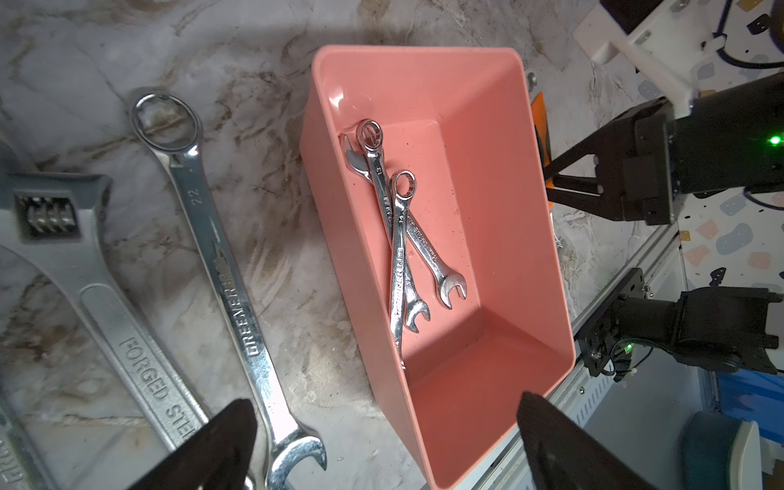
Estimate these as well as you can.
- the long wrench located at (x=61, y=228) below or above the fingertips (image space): above
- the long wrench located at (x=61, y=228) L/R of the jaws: left
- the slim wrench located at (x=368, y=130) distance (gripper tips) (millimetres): 183
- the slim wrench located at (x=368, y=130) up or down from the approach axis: up
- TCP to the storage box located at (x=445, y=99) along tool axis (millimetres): 188
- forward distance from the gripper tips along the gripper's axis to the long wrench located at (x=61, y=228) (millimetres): 62
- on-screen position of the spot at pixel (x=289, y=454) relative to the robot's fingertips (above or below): below
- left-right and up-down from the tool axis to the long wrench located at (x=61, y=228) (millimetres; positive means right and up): (-159, +38)
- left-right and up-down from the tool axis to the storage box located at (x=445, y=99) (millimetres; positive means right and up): (+47, +92)
